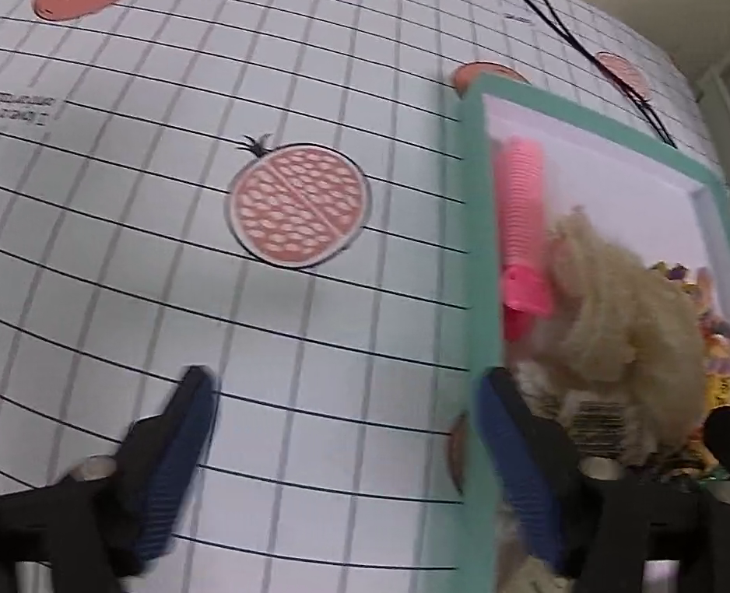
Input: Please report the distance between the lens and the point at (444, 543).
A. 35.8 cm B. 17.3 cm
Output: B
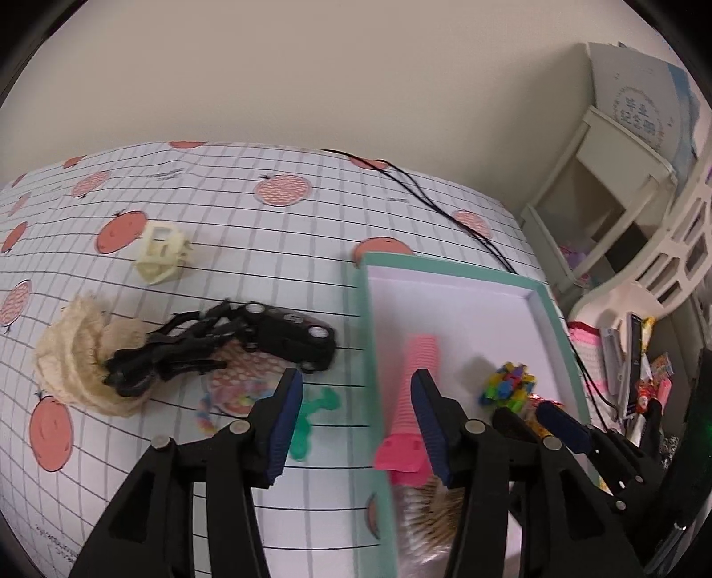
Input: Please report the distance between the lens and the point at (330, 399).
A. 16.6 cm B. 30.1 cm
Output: A
